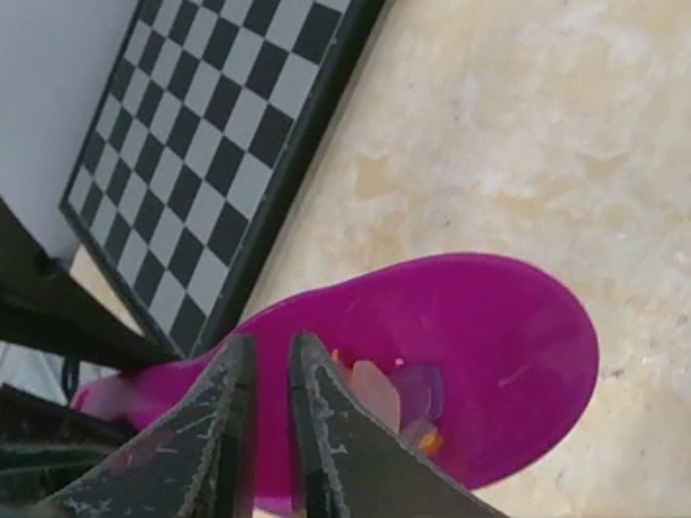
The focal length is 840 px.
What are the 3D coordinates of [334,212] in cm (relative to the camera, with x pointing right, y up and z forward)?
(-0.7, 2.9, 51.1)

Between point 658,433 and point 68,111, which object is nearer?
point 658,433

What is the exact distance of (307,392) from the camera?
112mm

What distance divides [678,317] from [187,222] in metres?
0.355

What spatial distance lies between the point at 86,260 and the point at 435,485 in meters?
0.714

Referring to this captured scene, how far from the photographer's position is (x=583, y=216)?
1.262ft

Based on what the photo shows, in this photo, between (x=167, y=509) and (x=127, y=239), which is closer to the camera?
(x=167, y=509)

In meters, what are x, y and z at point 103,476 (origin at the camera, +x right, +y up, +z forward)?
(-0.025, -0.022, 0.085)

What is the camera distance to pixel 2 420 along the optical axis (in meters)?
0.228

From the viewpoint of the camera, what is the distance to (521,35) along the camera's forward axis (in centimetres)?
43.0

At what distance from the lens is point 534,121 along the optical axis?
0.414m

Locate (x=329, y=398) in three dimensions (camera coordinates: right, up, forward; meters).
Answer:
(-0.002, -0.018, 0.110)

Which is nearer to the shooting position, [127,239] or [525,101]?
[525,101]

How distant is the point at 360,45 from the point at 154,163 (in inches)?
8.49

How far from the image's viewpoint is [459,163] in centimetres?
44.6

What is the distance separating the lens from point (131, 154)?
0.683 m

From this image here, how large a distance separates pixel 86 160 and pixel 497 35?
443 millimetres

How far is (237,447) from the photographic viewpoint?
0.107 meters

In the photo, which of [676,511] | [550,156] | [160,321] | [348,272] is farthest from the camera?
[160,321]

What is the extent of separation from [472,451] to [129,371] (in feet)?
0.436

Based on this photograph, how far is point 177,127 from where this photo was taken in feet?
2.069

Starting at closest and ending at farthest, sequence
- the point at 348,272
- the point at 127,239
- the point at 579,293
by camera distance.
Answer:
the point at 579,293 → the point at 348,272 → the point at 127,239

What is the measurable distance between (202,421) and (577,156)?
1.067 ft
